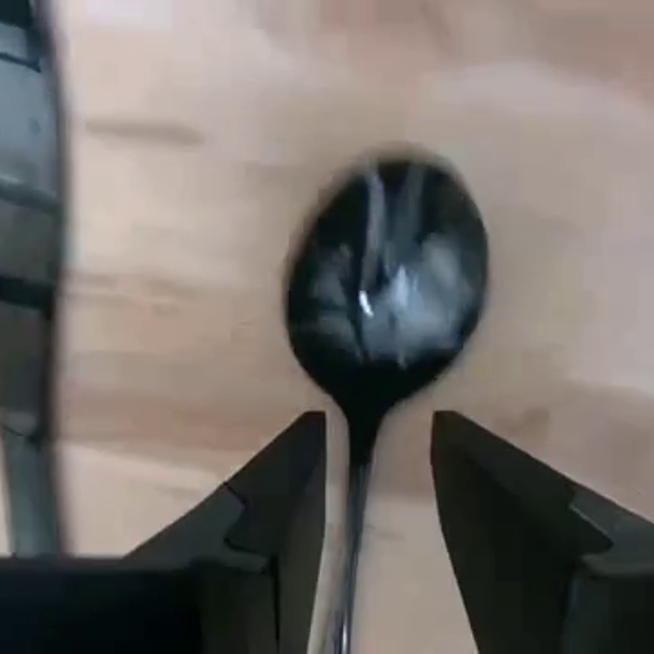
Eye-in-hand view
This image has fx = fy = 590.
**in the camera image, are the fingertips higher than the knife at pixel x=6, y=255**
No.

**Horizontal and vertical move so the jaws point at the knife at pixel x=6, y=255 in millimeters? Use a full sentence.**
The planar move that aligns the end effector with the knife at pixel x=6, y=255 is 75 mm to the left and 28 mm up.

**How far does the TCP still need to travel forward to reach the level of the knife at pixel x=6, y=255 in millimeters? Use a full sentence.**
Ignoring sideways offset, the knife at pixel x=6, y=255 is ahead of the fingertips along the tool axis by 23 mm.

